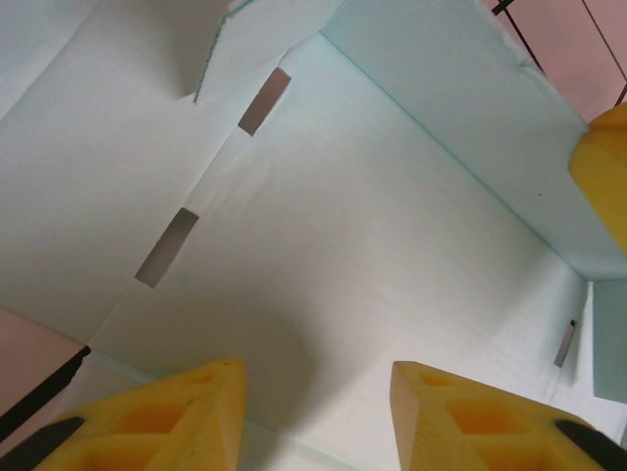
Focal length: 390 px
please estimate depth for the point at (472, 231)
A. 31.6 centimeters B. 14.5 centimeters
B.

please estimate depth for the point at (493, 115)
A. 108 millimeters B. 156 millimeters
A.

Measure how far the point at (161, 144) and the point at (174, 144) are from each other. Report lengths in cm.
0.3 centimeters.

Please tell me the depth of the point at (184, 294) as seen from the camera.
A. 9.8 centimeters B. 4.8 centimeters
A.

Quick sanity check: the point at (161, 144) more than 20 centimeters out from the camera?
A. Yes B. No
B.

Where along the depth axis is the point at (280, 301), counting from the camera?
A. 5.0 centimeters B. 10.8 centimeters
B.

